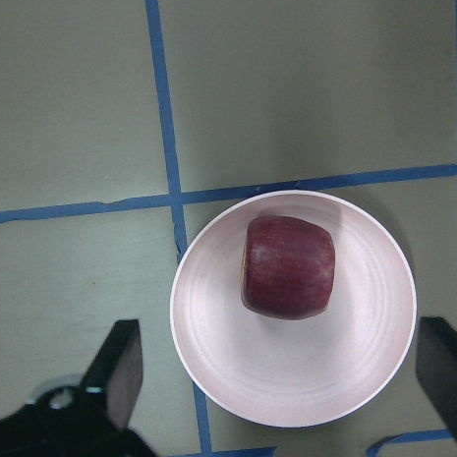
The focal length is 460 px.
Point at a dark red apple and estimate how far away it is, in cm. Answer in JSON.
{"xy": [290, 251], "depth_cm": 31.4}
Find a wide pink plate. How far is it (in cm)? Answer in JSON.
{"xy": [279, 372], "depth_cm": 39.8}
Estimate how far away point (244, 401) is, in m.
0.389
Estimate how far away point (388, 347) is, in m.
0.381
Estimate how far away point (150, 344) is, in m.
0.402
